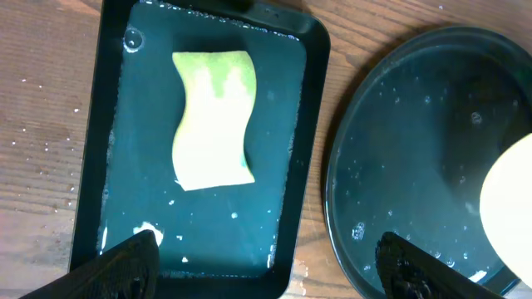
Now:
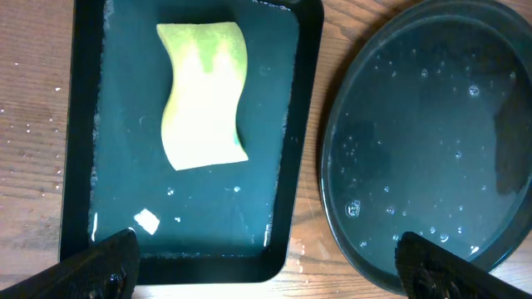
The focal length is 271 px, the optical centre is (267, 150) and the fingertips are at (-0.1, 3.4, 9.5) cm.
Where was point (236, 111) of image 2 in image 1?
[244, 134]
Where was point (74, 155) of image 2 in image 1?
[89, 171]
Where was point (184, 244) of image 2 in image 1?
[188, 263]
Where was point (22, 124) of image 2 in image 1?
[41, 142]
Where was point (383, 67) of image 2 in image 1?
[387, 94]
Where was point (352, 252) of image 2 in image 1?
[356, 275]
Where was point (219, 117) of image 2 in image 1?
[227, 140]
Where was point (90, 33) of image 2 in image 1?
[111, 58]
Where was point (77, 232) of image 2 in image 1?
[86, 248]
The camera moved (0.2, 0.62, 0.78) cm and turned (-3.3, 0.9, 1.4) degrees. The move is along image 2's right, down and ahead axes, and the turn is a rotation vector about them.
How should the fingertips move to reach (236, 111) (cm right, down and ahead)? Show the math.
Same point in image 1: (244, 134)
Lens distortion: small
With the camera's turn undone = (244, 134) rotated by (3.3, -0.9, -1.4) degrees = (239, 119)
Disparity in y = 119 - 111 = 8 px, too small to triangulate
Estimated depth ≈ 26.0 cm
Right of the camera = (x - centre x) × depth / focal length = (236 - 267) × 26.0 / 271 = -3.0 cm
Down from the camera = (y - centre y) × depth / focal length = (111 - 150) × 26.0 / 271 = -3.7 cm
From the fingertips = (right, down, depth) - fingertips = (-3.0, -3.7, 26.0) - (-0.1, 3.4, 9.5) = (-2.9, -7.1, 16.5) cm
If I closed now, would that point be between the fingertips? no
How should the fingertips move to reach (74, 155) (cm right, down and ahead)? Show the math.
Same point in image 1: (89, 171)
Lens distortion: small
With the camera's turn undone = (89, 171) rotated by (3.3, -0.9, -1.4) degrees = (84, 160)
Disparity in x = 84 - 74 = 10 px
Pixels from centre = 84 - 267 = -183 px
Depth = (focal length × move right - pixels from centre × move ahead) / disparity = (271 × 0.2 - (-183) × 0.78) / 10 = (54.2 - (-142.74)) / 10 = 196.94 / 10 = 19.7 cm
Right of the camera ≈ -14.3 cm
Down from the camera ≈ 0.4 cm
From the fingertips = (right, down, depth) - fingertips = (-14.3, 0.4, 19.7) - (-0.1, 3.4, 9.5) = (-14.2, -3.0, 10.2) cm
If I closed now, would that point be between the fingertips? no
